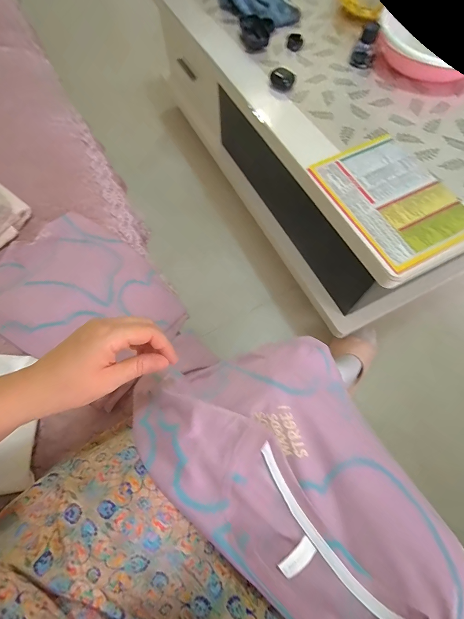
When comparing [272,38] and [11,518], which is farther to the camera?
[272,38]

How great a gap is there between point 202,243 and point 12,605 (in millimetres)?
1012

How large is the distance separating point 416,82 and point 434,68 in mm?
57

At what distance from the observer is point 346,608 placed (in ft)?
0.88

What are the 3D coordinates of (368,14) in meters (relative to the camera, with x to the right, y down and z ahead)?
(0.330, -0.713, 0.731)

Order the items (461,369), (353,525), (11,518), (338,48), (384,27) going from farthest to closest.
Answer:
(461,369) → (338,48) → (384,27) → (11,518) → (353,525)

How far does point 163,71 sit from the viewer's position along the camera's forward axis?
1.21m

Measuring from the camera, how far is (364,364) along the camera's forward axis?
773 millimetres

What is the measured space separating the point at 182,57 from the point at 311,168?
78.0 centimetres

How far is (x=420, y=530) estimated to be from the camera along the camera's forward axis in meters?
0.29

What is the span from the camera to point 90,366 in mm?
268

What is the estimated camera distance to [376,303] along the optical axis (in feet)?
2.58

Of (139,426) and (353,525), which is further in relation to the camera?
(139,426)

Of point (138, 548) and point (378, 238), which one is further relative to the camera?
point (378, 238)

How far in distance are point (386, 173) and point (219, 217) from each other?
63.8 cm

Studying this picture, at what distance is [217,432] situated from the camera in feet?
1.02

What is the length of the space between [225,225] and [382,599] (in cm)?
102.9

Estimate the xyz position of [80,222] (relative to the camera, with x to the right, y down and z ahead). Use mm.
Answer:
(-280, -160, 560)

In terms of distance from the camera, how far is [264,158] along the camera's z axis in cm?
87.2

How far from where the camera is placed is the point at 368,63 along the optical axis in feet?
2.31

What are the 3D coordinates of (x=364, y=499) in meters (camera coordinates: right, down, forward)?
(0.133, 0.191, 0.304)

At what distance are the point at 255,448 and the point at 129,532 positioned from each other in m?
0.15

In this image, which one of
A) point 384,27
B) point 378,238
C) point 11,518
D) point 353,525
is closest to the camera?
point 353,525
